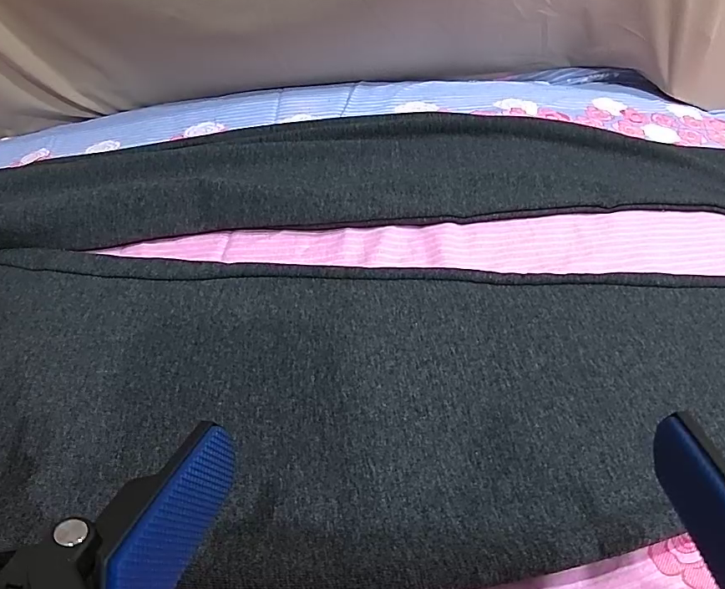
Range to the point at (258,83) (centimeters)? About 49.3 cm from the camera.
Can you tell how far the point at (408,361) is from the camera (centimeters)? Roughly 22.2 cm.
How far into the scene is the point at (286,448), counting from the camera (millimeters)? 193 mm.
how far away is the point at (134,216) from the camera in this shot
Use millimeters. I'd say 315 mm.
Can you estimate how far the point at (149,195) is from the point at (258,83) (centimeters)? Roughly 23.0 cm in a straight line.
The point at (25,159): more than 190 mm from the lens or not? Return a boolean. True
